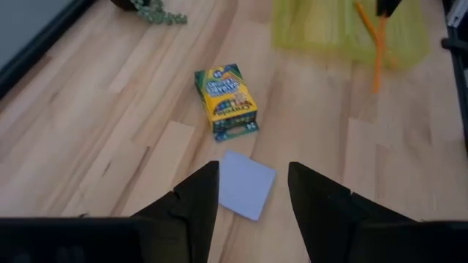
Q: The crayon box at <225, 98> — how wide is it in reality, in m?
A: 0.074
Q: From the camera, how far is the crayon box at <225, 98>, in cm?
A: 36.5
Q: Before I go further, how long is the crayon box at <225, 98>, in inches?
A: 4.7
